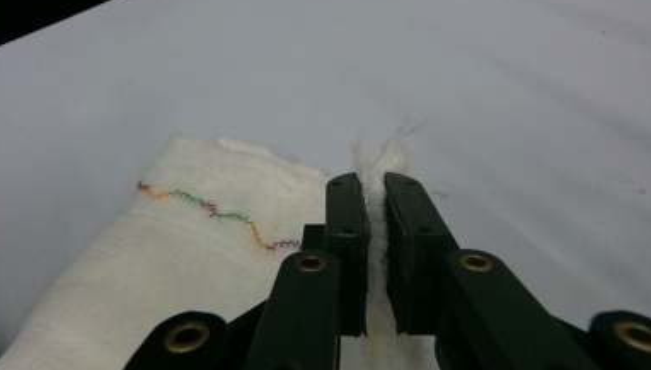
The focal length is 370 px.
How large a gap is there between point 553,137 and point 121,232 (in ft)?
0.620

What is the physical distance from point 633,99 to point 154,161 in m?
0.228

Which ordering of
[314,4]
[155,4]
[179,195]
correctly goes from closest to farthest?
[179,195]
[314,4]
[155,4]

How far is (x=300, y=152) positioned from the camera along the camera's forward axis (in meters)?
0.179

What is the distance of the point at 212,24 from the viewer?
26.9cm

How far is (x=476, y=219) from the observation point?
14.1 centimetres

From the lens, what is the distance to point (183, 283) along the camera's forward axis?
0.415 feet

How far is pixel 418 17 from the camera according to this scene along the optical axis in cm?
22.7

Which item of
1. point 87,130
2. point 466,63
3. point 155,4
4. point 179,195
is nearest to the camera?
point 179,195

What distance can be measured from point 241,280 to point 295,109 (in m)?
0.104

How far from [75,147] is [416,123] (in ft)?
0.622

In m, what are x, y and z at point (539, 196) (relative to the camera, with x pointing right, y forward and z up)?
(0.084, 0.141, -0.005)

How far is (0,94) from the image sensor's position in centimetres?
26.5

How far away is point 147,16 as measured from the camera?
0.297 meters

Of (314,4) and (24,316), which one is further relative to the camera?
(314,4)

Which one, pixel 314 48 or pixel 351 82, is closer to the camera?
pixel 351 82

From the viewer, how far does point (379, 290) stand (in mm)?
92

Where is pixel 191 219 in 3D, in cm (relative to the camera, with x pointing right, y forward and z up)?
(-5.4, 15.2, -1.4)

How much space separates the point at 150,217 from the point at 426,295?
130mm

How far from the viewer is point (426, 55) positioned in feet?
0.669

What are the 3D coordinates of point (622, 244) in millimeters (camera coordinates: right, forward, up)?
(103, 124, -21)

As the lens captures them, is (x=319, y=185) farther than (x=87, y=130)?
No

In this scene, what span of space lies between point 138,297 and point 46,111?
186mm
